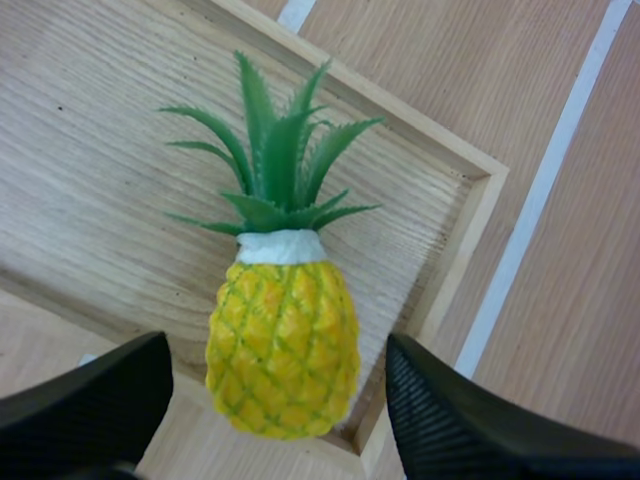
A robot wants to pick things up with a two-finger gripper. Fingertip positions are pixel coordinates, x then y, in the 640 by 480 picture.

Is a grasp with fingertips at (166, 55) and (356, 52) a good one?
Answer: No

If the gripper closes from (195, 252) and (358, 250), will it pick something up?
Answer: Yes

